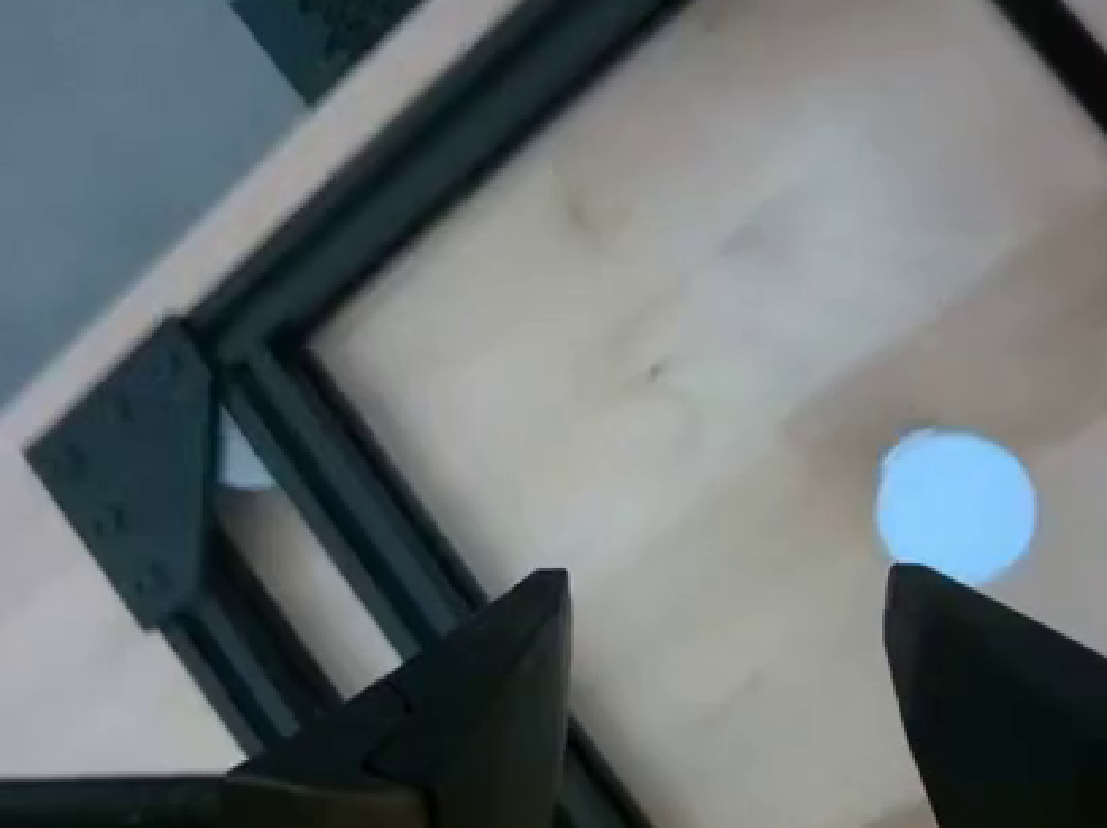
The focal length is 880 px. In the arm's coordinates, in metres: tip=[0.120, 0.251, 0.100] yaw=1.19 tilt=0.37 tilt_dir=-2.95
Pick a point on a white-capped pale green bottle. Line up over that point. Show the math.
White-capped pale green bottle: pixel (956, 501)
Going straight down, the gripper lands at: (783, 515)
Error right in the image: about 0.033 m
Error up in the image: about 0.009 m
Image right, in the arm's axes = (cos(yaw), sin(yaw)) = (cos(1.19), sin(1.19)) = (0.372, 0.928)
Image up, in the arm's axes = (-sin(yaw), cos(yaw)) = (-0.928, 0.372)
Move = error right * image right + error up * image up = 0.033 * (0.372, 0.928) + 0.009 * (-0.928, 0.372) = (0.004, 0.034) m
New position = tip + move = (0.120, 0.251) + (0.004, 0.034) = (0.124, 0.285) m
Length of the move = sqrt(0.004^2 + 0.034^2) = 0.034 m
Lined up before the move (within 0.02 m)? 0.034 >= 0.02, so no
